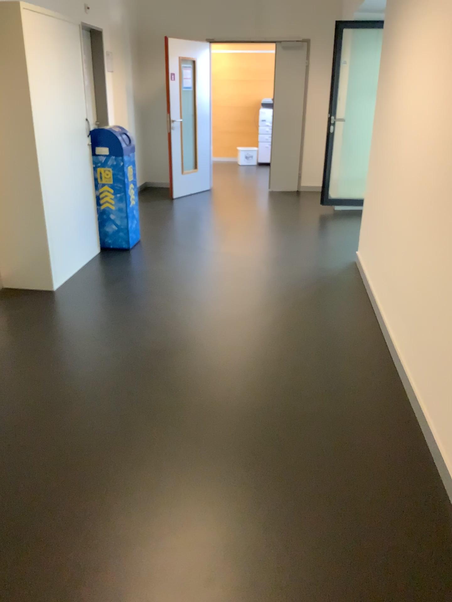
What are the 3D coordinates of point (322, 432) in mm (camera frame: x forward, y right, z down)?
(2232, 427, 607)

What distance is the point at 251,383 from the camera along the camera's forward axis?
2611 mm

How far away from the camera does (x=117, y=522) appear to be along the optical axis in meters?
1.76

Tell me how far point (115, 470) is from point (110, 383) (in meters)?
0.66

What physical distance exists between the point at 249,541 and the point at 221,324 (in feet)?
5.51

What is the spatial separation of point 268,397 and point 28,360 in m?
1.34

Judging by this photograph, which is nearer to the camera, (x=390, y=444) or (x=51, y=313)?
(x=390, y=444)

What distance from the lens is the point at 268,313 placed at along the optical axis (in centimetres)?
341

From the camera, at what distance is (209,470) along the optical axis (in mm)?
2002

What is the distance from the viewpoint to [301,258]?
447 centimetres

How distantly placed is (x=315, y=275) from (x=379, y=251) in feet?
2.26

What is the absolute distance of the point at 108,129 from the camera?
15.0ft

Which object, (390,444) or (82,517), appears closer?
(82,517)

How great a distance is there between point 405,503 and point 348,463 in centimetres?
26

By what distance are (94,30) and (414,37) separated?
2.88m

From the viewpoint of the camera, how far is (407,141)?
278 cm

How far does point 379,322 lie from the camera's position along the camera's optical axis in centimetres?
326

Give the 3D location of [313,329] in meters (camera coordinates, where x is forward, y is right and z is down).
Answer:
(3.19, 0.55, 0.22)

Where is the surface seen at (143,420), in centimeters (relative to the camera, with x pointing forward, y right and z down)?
(230, -37, 57)

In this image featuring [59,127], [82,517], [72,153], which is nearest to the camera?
[82,517]

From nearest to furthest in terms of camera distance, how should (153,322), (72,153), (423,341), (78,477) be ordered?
1. (78,477)
2. (423,341)
3. (153,322)
4. (72,153)

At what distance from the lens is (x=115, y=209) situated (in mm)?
4562

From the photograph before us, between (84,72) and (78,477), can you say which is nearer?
(78,477)
